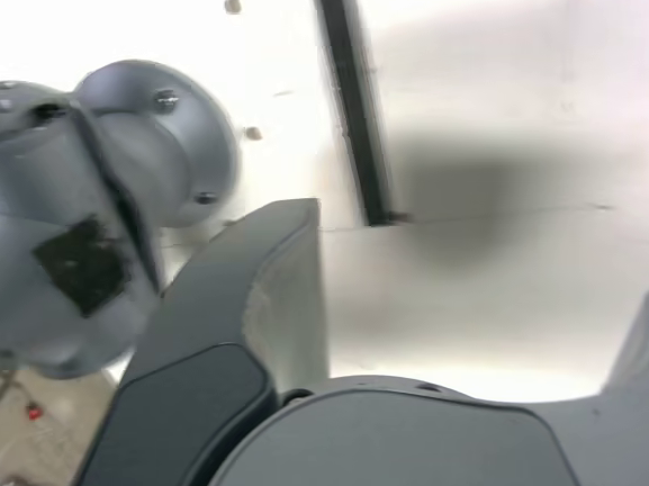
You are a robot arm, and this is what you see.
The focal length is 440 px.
[request] Between the point at (311, 0) and the point at (507, 257), what's closest to the camera?
[reply] The point at (311, 0)
[request] Figure out the depth difference between the point at (407, 318) and the closer point at (331, 10)
[reply] 112mm
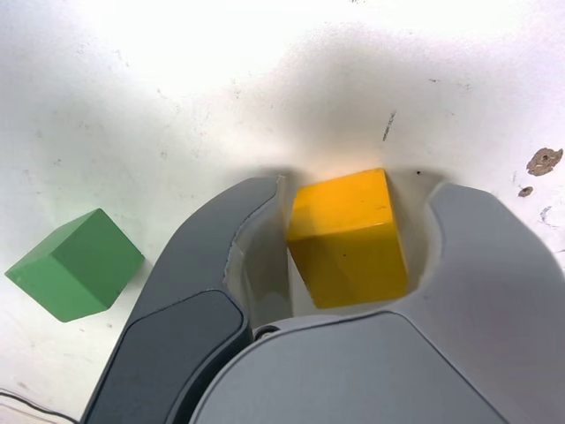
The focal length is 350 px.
[request] Between the point at (272, 134) and the yellow cube at (348, 238), what's closest to the camera?
[reply] The yellow cube at (348, 238)
